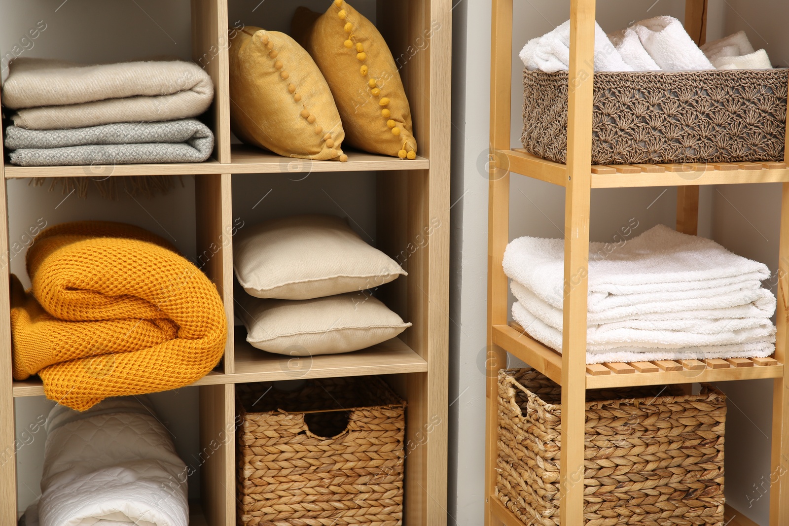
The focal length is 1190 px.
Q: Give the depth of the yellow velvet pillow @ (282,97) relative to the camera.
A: 1.9 m.
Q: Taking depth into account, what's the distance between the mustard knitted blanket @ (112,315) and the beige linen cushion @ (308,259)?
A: 0.3 m.
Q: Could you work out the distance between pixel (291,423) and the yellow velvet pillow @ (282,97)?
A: 0.6 m.
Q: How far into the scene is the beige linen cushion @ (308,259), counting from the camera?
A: 2.0 m.
